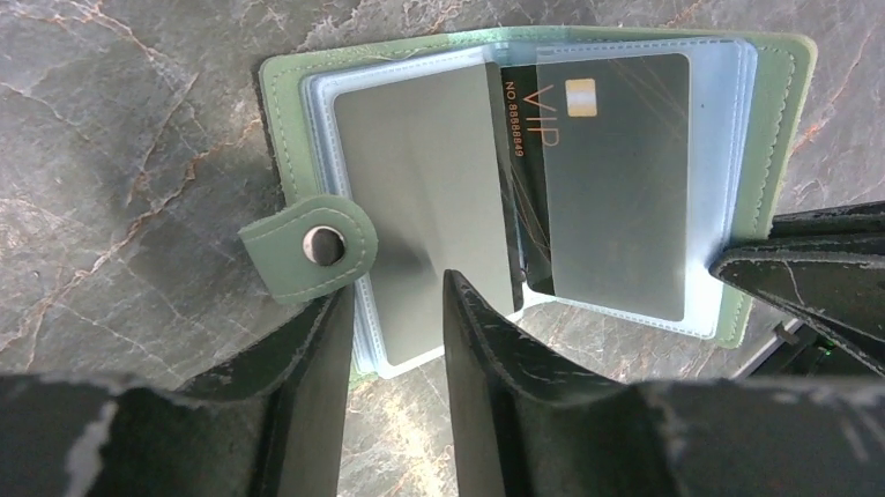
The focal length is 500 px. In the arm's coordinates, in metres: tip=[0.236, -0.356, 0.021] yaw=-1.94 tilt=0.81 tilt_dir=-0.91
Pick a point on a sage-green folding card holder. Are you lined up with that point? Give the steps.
Sage-green folding card holder: at (298, 280)
Where the gripper would land if lowered straight down: (387, 277)
Error right in the picture ≈ -0.033 m
Error up in the picture ≈ 0.010 m
Picture right, in the arm's axes = (cos(yaw), sin(yaw)) = (cos(-1.94), sin(-1.94)) = (-0.361, -0.933)
Picture up, in the arm's axes = (-sin(yaw), cos(yaw)) = (0.933, -0.361)
Move = error right × picture right + error up × picture up = -0.033 × (-0.361, -0.933) + 0.010 × (0.933, -0.361) = (0.021, 0.027) m
Goal = tip + move = (0.236, -0.356) + (0.021, 0.027) = (0.257, -0.329) m
Length of the move = √(0.021² + 0.027²) = 0.034 m
Lined up (within 0.02 m)? 0.034 ≥ 0.02, so no
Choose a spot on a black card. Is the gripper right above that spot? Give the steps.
Black card: at (597, 110)
Where the gripper would land if lowered straight down: (387, 277)
Error right in the picture ≈ 0.051 m
Error up in the picture ≈ 0.050 m
Picture right, in the arm's axes = (cos(yaw), sin(yaw)) = (cos(-1.94), sin(-1.94)) = (-0.361, -0.933)
Picture up, in the arm's axes = (-sin(yaw), cos(yaw)) = (0.933, -0.361)
Move = error right × picture right + error up × picture up = 0.051 × (-0.361, -0.933) + 0.050 × (0.933, -0.361) = (0.028, -0.066) m
Goal = tip + move = (0.236, -0.356) + (0.028, -0.066) = (0.264, -0.422) m
Length of the move = √(0.028² + (-0.066)²) = 0.072 m
Lined up (within 0.02 m)? 0.072 ≥ 0.02, so no
